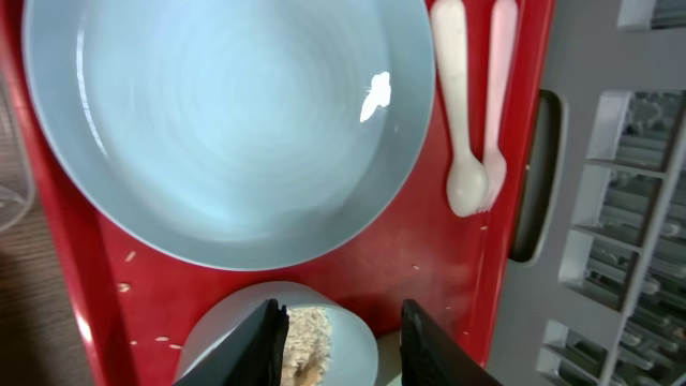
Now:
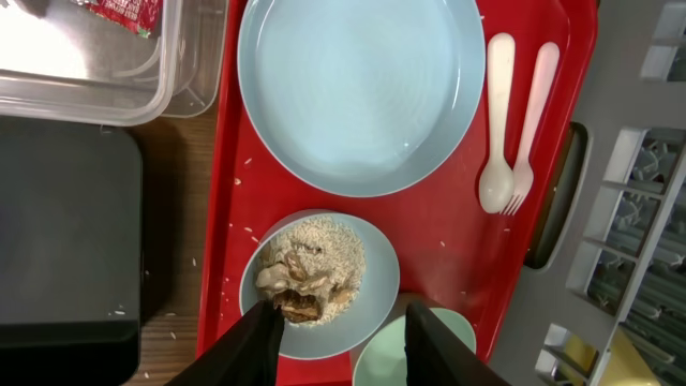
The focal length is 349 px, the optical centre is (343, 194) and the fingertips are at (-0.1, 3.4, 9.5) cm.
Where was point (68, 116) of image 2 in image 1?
out of view
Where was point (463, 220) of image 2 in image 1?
[434, 233]
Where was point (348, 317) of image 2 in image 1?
out of view
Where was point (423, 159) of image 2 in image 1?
[378, 183]
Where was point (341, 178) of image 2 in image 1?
[271, 238]
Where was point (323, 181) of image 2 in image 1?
[245, 255]
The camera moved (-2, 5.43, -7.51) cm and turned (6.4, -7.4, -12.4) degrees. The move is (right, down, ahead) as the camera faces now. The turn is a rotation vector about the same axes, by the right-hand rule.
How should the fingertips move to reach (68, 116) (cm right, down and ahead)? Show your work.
Same point in image 1: out of view, so can't triangulate
Depth ≈ 13.6 cm
Right of the camera ≈ -10.9 cm
Down from the camera ≈ -3.1 cm
From the fingertips = (right, down, depth) − fingertips = (-10.9, -3.1, 13.6) − (-0.1, 3.4, 9.5) = (-10.8, -6.5, 4.1) cm
Between the fingers? no
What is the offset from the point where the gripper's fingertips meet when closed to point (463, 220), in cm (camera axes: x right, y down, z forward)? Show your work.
Same point in image 1: (434, 233)
Lens distortion: small
Without the rotation = (434, 233) rotated by (-6.4, 7.4, 12.4) degrees = (471, 301)
Parallax in y = 301 − 220 = 81 px
Pixels from centre = 301 − 194 = 107 px
Depth = (focal length × move down − pixels from centre × move ahead) ÷ parallax = (349 × 5.43 − 107 × (-7.51)) ÷ 81 = (1895.07 − (-803.57)) ÷ 81 = 2698.64 ÷ 81 = 33.3 cm
Right of the camera = (x − centre x) × depth ÷ focal length = (463 − 343) × 33.3 ÷ 349 = 11.4 cm
Down from the camera = (y − centre y) × depth ÷ focal length = (220 − 194) × 33.3 ÷ 349 = 2.5 cm
From the fingertips = (right, down, depth) − fingertips = (11.4, 2.5, 33.3) − (-0.1, 3.4, 9.5) = (11.5, -0.9, 23.8) cm
Between the fingers? no
